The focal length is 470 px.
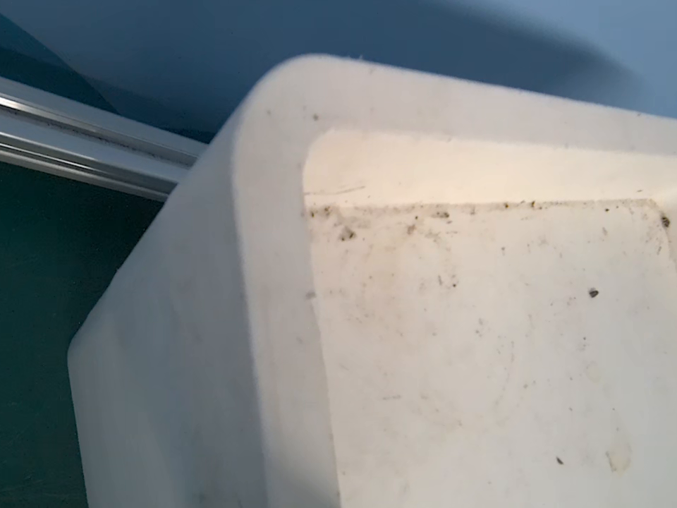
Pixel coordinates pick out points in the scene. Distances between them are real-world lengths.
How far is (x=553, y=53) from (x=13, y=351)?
1.179 ft

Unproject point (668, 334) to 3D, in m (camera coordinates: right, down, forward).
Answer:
(0.150, 0.035, 0.231)

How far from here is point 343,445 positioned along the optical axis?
125 millimetres

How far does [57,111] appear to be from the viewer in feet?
0.807

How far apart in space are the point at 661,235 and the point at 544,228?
95 mm

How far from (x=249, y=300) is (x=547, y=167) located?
0.113 m

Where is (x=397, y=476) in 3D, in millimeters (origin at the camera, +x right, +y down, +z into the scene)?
(16, 58, 131)

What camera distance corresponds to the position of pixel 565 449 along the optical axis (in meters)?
0.172

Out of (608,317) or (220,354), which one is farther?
(608,317)

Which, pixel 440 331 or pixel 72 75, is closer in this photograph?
pixel 440 331

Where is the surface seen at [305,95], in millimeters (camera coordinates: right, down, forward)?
(-7, -27, 89)

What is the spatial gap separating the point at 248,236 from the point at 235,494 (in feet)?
0.142

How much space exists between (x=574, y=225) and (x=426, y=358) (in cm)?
10.0

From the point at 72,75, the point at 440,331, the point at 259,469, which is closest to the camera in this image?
the point at 259,469

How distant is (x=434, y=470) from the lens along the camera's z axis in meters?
0.138

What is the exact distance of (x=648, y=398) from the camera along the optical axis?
8.26 inches

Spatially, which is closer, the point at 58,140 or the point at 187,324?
the point at 187,324

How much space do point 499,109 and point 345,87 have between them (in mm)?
48

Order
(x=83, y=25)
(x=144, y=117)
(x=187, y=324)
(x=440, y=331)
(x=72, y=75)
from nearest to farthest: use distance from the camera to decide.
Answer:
(x=187, y=324) → (x=440, y=331) → (x=83, y=25) → (x=72, y=75) → (x=144, y=117)

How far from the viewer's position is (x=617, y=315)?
0.209m

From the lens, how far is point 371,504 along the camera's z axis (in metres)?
0.126

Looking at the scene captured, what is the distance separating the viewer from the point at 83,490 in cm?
27.7

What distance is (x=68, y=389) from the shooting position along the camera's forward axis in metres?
0.285
